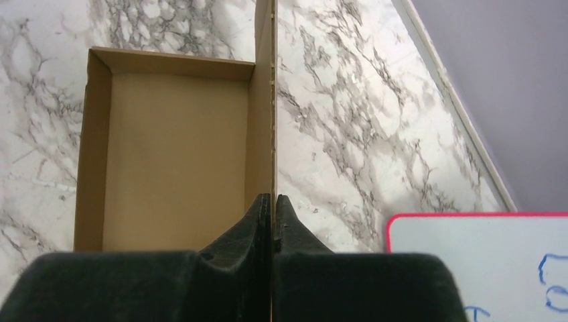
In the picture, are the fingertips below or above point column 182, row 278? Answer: Above.
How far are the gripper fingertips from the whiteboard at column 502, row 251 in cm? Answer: 34.3 cm.
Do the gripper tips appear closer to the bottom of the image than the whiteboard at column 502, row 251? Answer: No.
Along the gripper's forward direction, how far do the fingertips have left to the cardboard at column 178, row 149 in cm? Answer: 17.4 cm.
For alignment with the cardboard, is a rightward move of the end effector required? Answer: No.
